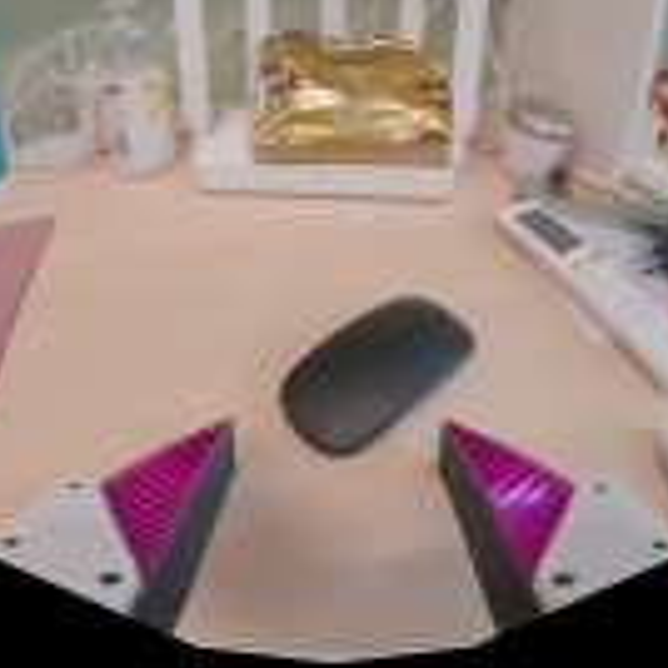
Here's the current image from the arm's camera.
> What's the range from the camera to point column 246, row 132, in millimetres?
approx. 359 millimetres
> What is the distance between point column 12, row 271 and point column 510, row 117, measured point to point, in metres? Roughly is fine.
approx. 0.46 metres
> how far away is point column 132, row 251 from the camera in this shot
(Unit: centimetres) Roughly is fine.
approx. 30 centimetres
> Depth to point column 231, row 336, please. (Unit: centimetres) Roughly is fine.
approx. 25 centimetres
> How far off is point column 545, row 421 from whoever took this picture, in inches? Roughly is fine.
approx. 8 inches
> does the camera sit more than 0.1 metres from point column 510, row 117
yep
